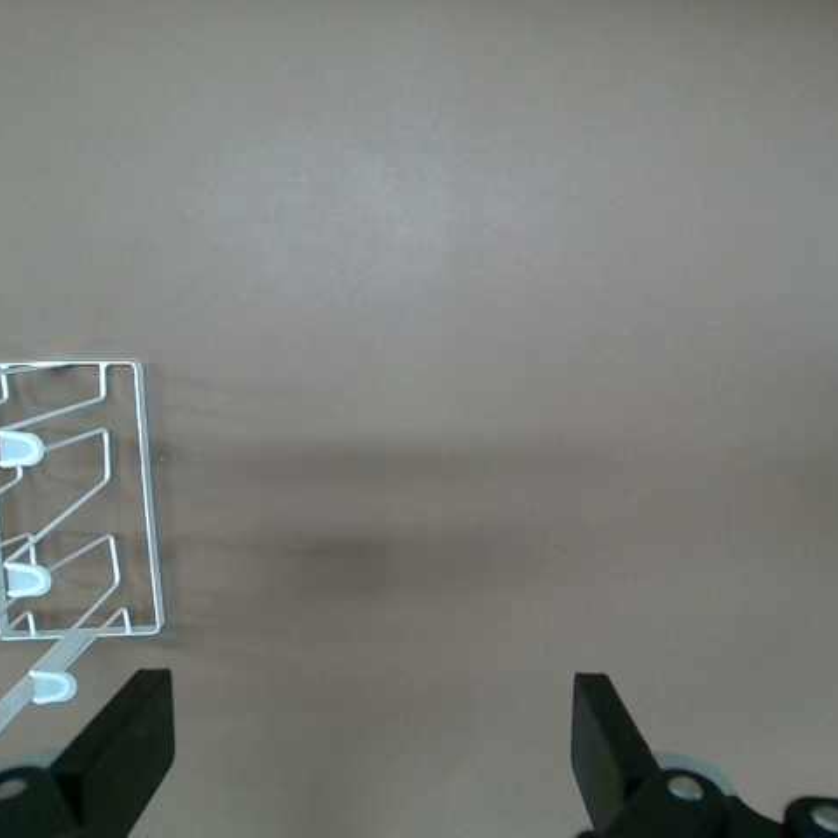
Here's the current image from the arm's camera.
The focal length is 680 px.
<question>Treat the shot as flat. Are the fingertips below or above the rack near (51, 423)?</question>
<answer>Below.</answer>
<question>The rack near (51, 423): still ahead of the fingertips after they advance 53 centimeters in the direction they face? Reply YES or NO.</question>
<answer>NO.</answer>
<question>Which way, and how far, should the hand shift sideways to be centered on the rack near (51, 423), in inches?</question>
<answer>Left by 10.5 inches.</answer>
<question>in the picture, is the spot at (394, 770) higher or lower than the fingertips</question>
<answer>Lower.</answer>
